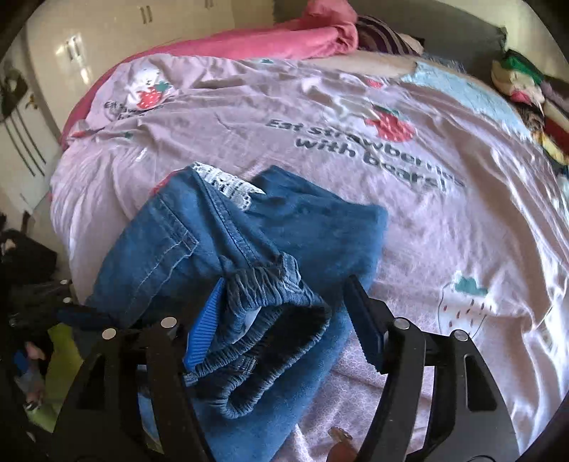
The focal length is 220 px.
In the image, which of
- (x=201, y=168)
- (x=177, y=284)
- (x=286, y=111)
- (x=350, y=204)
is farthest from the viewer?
(x=286, y=111)

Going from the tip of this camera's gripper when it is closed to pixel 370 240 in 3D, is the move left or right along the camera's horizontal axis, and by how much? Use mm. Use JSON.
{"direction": "right", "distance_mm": 56}

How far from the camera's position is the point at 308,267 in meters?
0.130

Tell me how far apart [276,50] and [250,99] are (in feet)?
1.518

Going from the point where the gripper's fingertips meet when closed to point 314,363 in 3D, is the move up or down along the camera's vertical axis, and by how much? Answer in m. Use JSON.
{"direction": "down", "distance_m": 0.038}

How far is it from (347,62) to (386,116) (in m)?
0.569

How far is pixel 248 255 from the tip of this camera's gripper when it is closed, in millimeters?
30

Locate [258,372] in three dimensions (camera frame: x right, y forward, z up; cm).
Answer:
(-1.3, 9.7, -7.7)

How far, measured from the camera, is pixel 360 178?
0.205 metres

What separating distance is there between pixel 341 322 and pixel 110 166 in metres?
0.401

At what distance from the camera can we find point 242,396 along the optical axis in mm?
89

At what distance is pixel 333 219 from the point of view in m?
0.146

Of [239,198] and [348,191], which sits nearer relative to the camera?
[239,198]

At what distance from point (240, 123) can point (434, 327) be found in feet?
1.087

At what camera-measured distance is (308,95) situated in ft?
1.108

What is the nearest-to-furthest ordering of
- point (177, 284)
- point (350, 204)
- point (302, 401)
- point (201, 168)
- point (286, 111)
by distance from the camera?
point (302, 401), point (177, 284), point (350, 204), point (201, 168), point (286, 111)

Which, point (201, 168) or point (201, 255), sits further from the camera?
point (201, 168)

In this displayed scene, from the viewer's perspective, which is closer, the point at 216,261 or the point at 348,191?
the point at 216,261

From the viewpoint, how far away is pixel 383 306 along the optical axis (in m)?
0.085

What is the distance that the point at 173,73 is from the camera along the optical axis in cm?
43.6

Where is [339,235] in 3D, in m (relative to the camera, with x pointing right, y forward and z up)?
(0.036, 0.139, -0.006)

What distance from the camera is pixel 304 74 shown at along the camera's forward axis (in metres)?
0.432

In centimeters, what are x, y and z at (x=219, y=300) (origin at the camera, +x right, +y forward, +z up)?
(-3.0, 9.6, -3.4)

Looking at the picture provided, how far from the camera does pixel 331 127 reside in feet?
0.867

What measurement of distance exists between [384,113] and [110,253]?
38.7 centimetres

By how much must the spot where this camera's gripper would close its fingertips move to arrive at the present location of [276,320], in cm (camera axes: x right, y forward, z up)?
(-0.5, -1.9, -1.4)

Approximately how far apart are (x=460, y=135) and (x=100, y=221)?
54.1 centimetres
